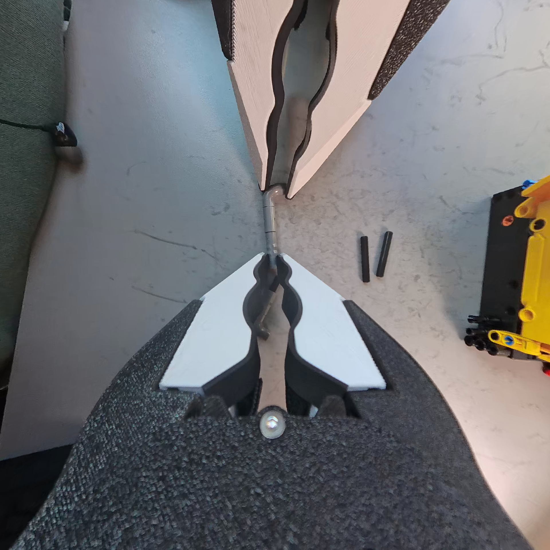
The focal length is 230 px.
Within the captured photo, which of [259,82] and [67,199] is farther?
[67,199]

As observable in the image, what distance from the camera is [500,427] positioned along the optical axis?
0.535ft

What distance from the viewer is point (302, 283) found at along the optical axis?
0.10 metres

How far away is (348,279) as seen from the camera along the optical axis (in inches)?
6.25

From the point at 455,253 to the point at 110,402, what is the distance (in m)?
0.20

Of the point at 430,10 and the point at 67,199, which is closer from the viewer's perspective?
the point at 430,10

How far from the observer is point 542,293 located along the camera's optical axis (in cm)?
11.7

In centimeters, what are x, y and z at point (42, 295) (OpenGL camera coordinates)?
(-15.5, -1.4, -15.4)

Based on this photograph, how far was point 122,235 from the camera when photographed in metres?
0.15

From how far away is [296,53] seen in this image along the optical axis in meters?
0.15

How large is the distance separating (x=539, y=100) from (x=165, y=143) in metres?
0.26

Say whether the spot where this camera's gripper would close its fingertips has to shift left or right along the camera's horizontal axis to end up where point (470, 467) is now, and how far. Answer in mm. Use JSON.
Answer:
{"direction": "right", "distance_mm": 41}

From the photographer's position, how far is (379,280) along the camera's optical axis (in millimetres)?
159

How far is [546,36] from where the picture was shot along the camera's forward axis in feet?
0.51

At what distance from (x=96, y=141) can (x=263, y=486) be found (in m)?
0.20

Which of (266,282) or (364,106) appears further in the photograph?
(266,282)

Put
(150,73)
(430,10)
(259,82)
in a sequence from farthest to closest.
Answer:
(150,73)
(259,82)
(430,10)

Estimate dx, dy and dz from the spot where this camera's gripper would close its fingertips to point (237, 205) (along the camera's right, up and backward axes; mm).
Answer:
(-25, 32, -3)

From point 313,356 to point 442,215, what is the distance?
0.494ft

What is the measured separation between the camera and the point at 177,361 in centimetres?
6.9

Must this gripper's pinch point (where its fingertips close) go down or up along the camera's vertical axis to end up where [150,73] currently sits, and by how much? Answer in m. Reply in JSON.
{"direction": "up", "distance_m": 0.118}

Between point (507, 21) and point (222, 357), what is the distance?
0.900ft

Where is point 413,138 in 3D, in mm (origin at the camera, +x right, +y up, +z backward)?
(94, 93, -157)

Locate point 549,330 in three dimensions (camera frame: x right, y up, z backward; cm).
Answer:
(13.5, -2.7, -11.3)

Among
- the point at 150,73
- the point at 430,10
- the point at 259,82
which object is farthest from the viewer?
the point at 150,73

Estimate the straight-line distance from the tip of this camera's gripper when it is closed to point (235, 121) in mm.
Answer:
92
